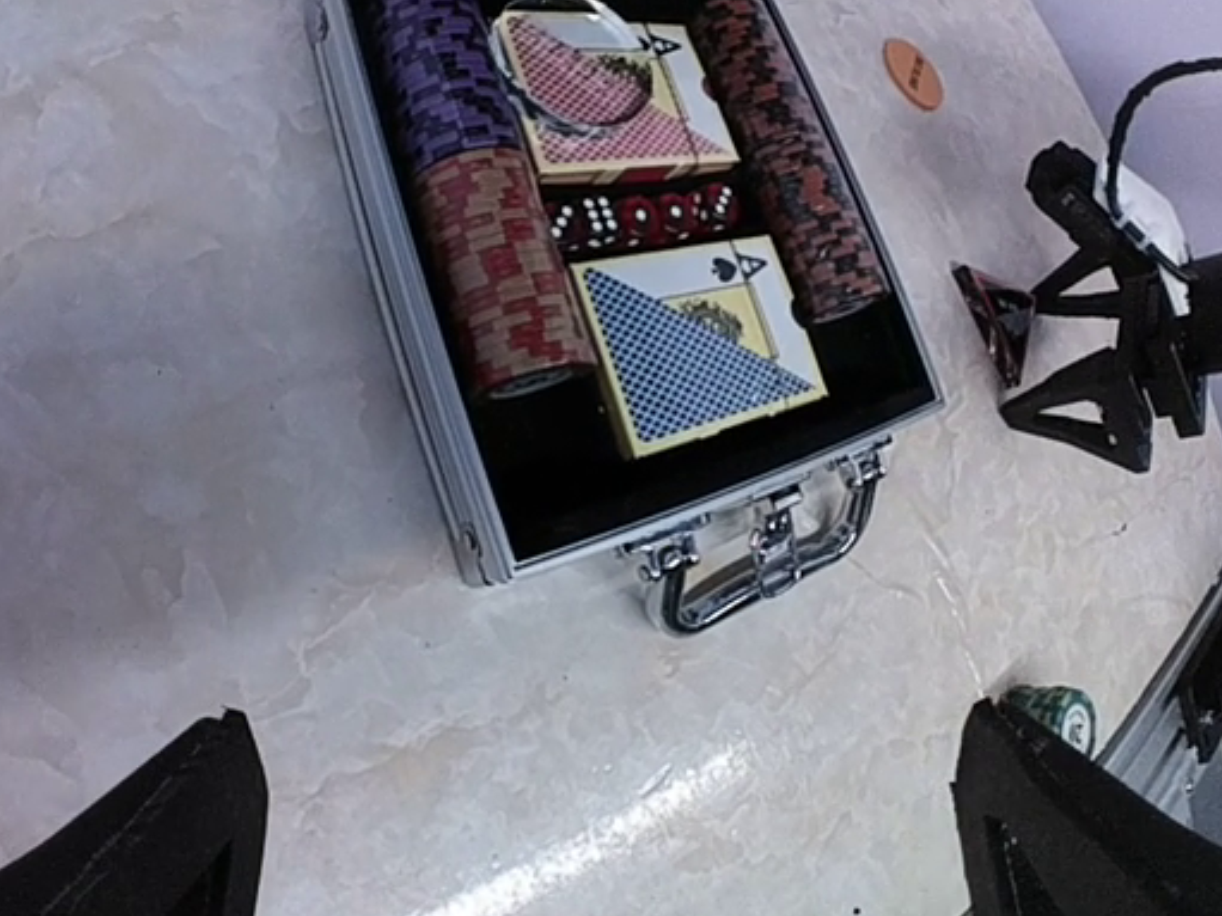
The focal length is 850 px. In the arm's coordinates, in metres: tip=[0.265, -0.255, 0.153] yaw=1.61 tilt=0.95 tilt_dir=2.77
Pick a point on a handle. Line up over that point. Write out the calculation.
Handle: pixel (780, 558)
Going straight down, the gripper lands at: (347, 713)
Error right in the image ≈ 0.143 m
Error up in the image ≈ 0.050 m
Image right, in the arm's axes = (cos(yaw), sin(yaw)) = (cos(1.61), sin(1.61)) = (-0.039, 0.999)
Image up, in the arm's axes = (-sin(yaw), cos(yaw)) = (-0.999, -0.039)
Move = error right × image right + error up × image up = 0.143 × (-0.039, 0.999) + 0.050 × (-0.999, -0.039) = (-0.056, 0.141) m
New position = tip + move = (0.265, -0.255) + (-0.056, 0.141) = (0.209, -0.114) m
Distance to move = √((-0.056)² + 0.141²) = 0.152 m
Lined up already (within 0.02 m)? 0.152 ≥ 0.02, so no
